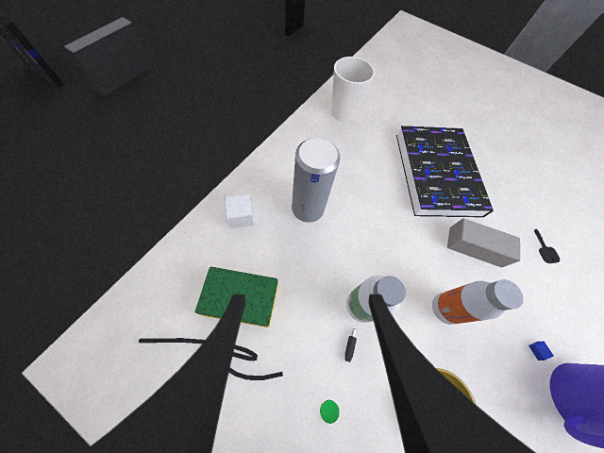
### Is the distance from the camera to the bottle seen at x=383, y=287 greater than the distance to the block seen at x=239, y=210?
No

### Distance of the point at x=434, y=322 from camera < 10 centimeters?
No

### Which sits in front relative to the camera, the can seen at x=313, y=177 or the point at x=212, y=253?
The can seen at x=313, y=177

### The point at x=36, y=422 or the sponge seen at x=238, y=283, which one's closer?
The sponge seen at x=238, y=283

### what depth is the coin seen at x=329, y=411 at
30.6 centimeters

